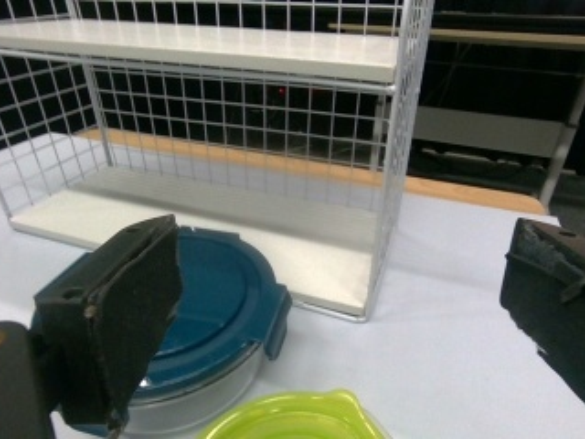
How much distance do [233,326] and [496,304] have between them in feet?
0.78

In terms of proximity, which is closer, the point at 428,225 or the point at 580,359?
the point at 580,359

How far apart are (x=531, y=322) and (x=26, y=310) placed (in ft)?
1.23

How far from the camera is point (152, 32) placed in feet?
1.20

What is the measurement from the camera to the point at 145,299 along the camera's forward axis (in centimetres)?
8.0

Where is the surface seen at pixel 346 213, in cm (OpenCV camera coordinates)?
(6.0, -0.7, 44.3)

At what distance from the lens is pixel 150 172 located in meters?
0.56

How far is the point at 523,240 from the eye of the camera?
8.5 cm

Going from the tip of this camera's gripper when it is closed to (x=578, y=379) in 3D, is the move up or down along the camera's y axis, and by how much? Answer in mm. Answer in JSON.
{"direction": "down", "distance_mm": 21}

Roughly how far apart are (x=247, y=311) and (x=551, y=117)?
180.3 centimetres

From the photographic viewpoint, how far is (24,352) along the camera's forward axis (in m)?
0.06

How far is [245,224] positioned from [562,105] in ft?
5.48

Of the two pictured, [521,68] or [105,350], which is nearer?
[105,350]

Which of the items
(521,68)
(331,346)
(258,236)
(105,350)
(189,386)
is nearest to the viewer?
(105,350)

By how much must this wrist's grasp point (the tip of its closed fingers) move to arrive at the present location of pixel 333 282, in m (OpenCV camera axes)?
(0.025, 0.046, 0.231)

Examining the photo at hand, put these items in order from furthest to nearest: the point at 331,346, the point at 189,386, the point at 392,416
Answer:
the point at 331,346 > the point at 392,416 > the point at 189,386

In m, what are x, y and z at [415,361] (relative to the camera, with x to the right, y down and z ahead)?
(0.091, 0.104, 0.288)

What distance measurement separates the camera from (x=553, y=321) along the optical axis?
0.08 m

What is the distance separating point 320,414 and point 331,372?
0.312 feet

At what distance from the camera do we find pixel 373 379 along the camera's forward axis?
27.5 centimetres

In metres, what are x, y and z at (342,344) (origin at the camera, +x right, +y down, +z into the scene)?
(0.039, 0.096, 0.302)

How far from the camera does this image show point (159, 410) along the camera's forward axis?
0.22 m

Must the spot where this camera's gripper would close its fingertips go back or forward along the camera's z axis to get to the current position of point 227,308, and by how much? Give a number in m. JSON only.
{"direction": "forward", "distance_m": 0.129}

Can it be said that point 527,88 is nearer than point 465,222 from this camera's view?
No

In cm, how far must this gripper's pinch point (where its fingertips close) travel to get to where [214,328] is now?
13.8

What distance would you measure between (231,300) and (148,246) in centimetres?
17.0

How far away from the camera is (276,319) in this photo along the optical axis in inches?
9.41
